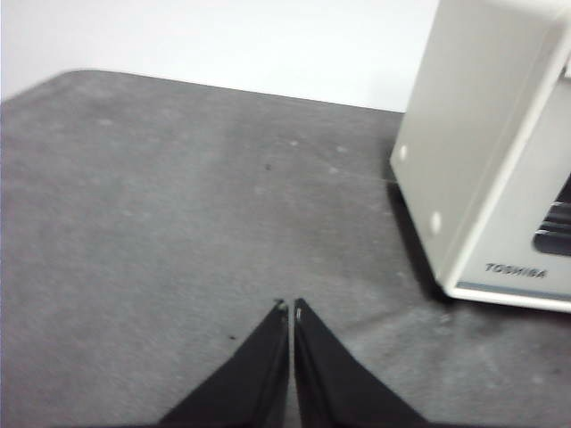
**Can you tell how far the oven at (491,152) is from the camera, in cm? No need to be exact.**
about 23 cm

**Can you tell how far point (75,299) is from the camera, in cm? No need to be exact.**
about 27 cm

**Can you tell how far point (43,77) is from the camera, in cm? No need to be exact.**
about 68 cm

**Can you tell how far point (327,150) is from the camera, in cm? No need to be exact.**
about 53 cm

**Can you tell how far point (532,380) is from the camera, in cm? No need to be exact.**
about 26 cm

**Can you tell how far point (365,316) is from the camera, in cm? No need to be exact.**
about 29 cm

